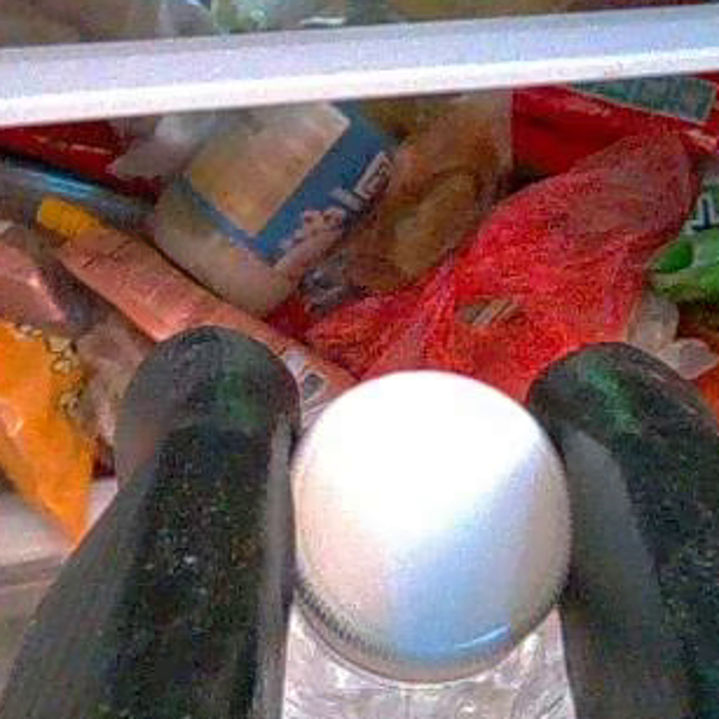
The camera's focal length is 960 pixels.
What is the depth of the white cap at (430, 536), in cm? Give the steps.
True span ≈ 2.8 cm
Edge pixels: (430, 373), (430, 680)
Span in the image = 680 − 373 = 307 px
Depth = focal length × true span ÷ span in the image = 960 × 2.8 ÷ 307 = 8.8 cm
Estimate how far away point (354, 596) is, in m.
0.082
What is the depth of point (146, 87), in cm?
29.3
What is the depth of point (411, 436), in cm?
8.8
